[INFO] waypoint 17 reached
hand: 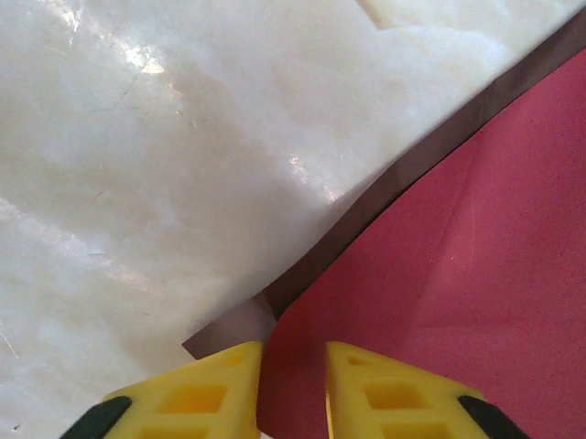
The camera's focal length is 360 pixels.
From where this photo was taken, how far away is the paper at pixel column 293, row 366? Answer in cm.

10.4 centimeters

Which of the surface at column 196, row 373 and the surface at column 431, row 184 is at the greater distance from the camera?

the surface at column 431, row 184

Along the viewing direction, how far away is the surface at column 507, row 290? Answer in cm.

10.7 centimeters

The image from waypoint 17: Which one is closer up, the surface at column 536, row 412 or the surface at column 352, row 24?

the surface at column 352, row 24

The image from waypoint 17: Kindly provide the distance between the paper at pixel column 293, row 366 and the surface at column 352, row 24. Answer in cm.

9.1 centimeters

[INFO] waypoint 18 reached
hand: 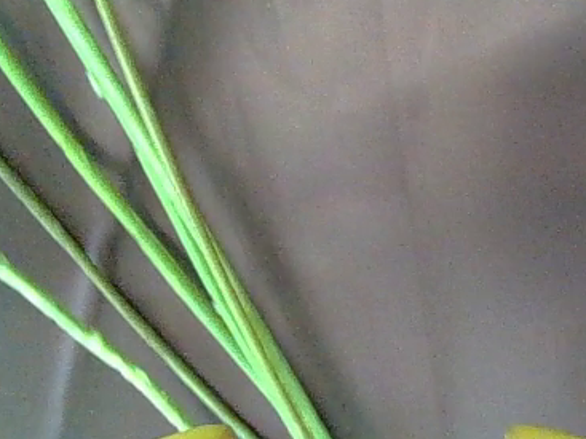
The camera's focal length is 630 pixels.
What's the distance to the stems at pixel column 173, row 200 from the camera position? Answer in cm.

18.3 centimeters

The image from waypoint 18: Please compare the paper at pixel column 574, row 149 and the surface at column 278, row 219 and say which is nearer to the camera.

the paper at pixel column 574, row 149

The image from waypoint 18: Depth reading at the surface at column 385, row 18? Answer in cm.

14.5 centimeters

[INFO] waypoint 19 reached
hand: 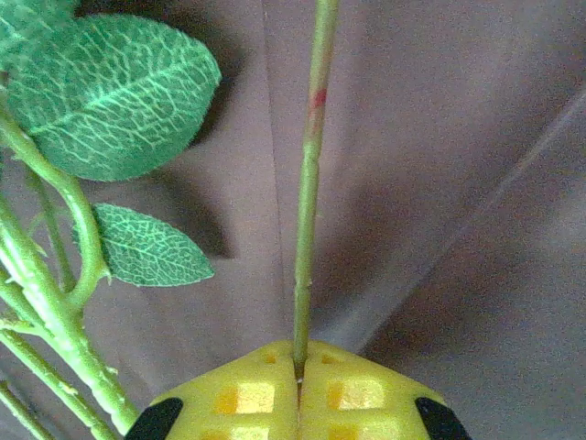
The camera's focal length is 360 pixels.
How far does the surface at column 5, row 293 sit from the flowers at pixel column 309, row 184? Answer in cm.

8.3 centimeters

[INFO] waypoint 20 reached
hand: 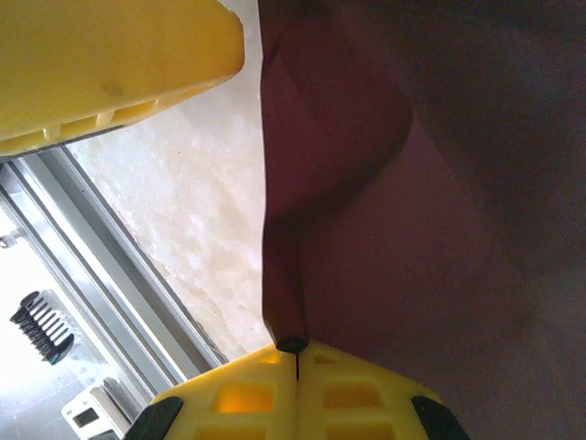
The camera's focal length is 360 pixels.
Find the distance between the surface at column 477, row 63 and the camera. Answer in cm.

9.3 centimeters

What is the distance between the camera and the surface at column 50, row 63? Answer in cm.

6.4 centimeters

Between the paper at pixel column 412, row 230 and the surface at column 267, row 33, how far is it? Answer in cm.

8.0 centimeters

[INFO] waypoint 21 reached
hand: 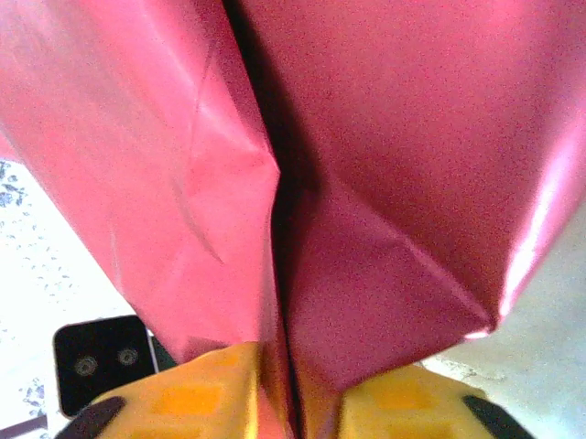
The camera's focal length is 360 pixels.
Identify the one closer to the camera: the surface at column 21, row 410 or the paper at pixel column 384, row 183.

the paper at pixel column 384, row 183

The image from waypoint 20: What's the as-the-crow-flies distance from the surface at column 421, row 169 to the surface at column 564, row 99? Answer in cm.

3.9 centimeters

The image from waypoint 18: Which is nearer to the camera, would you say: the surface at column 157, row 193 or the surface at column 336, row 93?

the surface at column 336, row 93

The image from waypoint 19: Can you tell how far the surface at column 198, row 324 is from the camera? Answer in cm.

11.3 centimeters

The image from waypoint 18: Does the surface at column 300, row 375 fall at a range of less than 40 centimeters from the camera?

yes

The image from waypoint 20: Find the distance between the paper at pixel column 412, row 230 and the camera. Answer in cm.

12.0 centimeters

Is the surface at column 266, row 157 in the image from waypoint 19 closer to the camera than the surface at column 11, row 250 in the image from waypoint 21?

yes

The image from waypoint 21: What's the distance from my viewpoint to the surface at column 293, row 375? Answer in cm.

7.9 centimeters

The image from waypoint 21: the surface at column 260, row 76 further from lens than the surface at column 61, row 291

no

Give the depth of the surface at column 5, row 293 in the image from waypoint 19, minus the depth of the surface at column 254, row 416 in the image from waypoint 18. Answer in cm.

-12.5 centimeters

